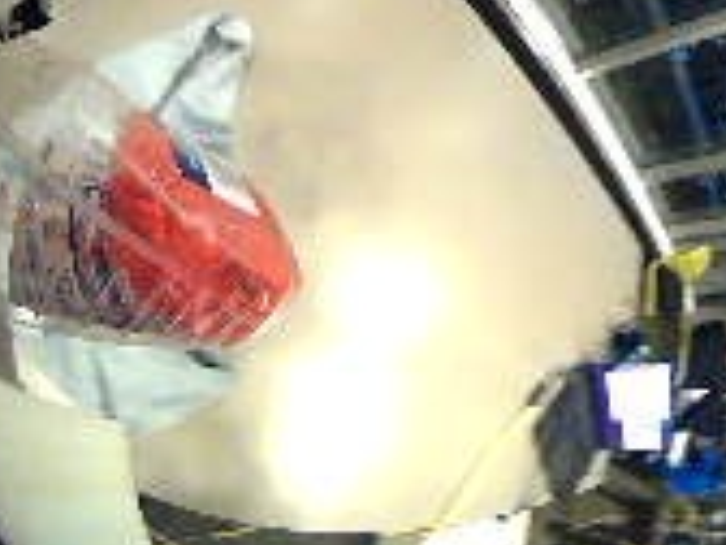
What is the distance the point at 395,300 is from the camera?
46.4cm

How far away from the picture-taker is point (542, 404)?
0.65 m

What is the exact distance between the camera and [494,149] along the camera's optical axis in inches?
22.49

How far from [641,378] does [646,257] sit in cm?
297.6

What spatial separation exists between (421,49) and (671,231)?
3694 mm

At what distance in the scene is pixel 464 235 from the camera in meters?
0.53

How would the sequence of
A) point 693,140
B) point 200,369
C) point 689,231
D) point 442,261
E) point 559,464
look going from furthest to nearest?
point 689,231
point 693,140
point 559,464
point 442,261
point 200,369

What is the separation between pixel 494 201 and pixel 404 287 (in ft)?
0.85

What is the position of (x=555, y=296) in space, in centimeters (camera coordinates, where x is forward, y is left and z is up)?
(67.8, -43.2, -7.4)

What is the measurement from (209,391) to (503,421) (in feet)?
1.65

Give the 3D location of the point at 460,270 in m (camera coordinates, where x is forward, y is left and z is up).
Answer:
(0.524, -0.156, 0.000)

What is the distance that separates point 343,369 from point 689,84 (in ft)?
8.63

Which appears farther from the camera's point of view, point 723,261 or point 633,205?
point 723,261

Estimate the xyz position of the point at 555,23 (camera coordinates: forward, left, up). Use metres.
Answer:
(1.352, -1.092, 1.485)

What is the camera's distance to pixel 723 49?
835 millimetres

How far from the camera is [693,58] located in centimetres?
103.0

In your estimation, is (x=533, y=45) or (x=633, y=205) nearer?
(x=533, y=45)

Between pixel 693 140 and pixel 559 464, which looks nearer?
pixel 559 464

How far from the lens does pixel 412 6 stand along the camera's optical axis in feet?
1.50

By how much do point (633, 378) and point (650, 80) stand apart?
83.48 inches

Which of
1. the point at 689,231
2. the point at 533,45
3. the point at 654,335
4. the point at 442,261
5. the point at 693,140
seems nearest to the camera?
the point at 442,261

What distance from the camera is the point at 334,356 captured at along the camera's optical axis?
0.42 meters

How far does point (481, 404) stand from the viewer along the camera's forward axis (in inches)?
21.69
